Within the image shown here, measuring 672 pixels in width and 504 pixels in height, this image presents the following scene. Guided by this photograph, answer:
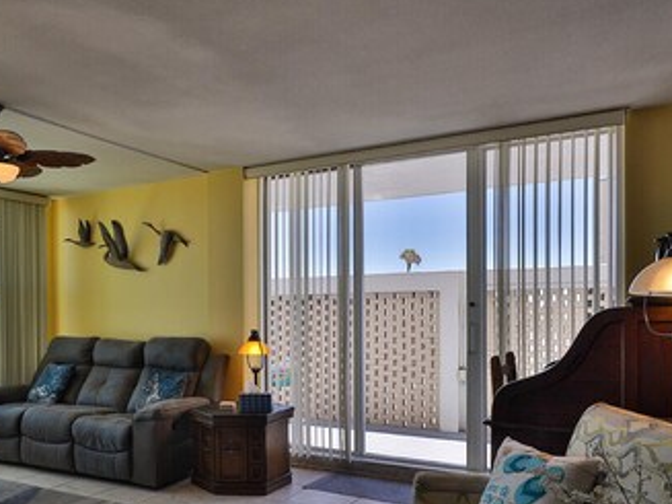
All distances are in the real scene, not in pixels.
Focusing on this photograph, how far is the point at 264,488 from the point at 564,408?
2.31m

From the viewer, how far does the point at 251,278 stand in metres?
5.38

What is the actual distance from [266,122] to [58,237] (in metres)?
3.47

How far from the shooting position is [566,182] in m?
4.21

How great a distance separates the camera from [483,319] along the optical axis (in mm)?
4371

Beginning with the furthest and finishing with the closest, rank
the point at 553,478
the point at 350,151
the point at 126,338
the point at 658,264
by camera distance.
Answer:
1. the point at 126,338
2. the point at 350,151
3. the point at 658,264
4. the point at 553,478

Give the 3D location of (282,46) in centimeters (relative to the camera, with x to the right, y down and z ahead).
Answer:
(-26, -96, 306)

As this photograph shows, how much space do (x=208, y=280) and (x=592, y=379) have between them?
3.60 metres

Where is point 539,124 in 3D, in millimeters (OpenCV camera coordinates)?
(1328, -814, 4291)

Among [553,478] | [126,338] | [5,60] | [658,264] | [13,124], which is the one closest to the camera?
[553,478]

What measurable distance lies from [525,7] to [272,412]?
3.03 meters

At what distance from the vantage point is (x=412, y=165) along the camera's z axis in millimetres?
5028

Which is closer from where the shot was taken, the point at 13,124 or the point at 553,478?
the point at 553,478

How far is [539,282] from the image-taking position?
166 inches

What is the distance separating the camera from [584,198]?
13.5 feet

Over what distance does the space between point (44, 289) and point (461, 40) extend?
514 centimetres

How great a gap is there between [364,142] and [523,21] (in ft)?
6.46

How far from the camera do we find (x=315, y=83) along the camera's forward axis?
3.54 m

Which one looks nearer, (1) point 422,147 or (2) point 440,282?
(1) point 422,147

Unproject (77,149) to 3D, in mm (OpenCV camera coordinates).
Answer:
(-1987, -770, 4725)

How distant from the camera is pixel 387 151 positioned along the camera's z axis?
4.82 metres

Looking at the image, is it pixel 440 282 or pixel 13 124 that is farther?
pixel 440 282

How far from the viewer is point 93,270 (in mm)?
6270
